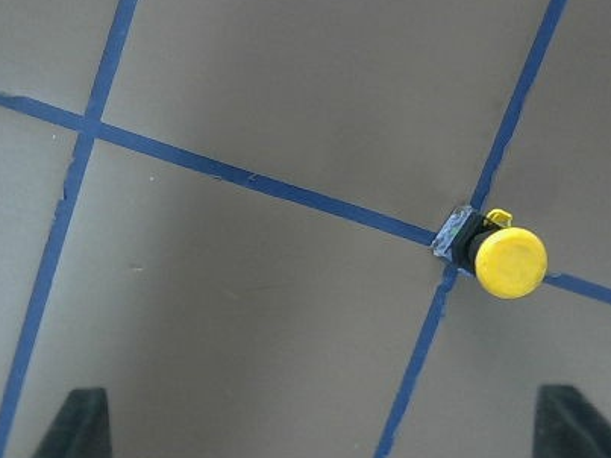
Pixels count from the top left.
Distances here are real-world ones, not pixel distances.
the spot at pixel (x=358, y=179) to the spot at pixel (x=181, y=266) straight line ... 12.0 centimetres
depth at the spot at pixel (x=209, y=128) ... 41.5 centimetres
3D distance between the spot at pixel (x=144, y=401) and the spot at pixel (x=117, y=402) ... 1.7 centimetres
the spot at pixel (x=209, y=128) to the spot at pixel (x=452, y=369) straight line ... 22.0 centimetres
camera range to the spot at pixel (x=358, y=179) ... 43.3 centimetres
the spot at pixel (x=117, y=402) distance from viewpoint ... 44.0 centimetres
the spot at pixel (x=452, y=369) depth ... 46.6 centimetres
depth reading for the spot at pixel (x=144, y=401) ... 44.2 centimetres
